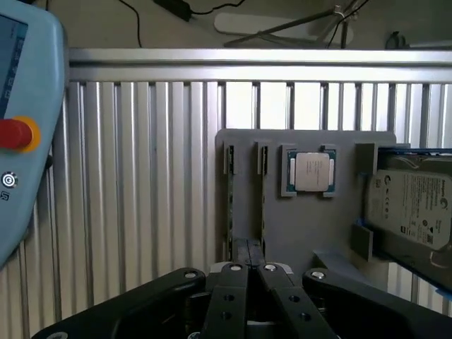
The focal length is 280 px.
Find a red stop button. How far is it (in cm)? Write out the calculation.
Position in the image: (16, 134)
Edges: (16, 120), (16, 149)
Apparent size = 149 - 120 = 29 px
Actual size ≈ 2.7 cm
Depth = focal length * actual size / apparent size = 280 * 2.7 / 29 = 26.1 cm
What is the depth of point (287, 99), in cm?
32.7
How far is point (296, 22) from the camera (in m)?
0.93
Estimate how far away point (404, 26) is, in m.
1.12
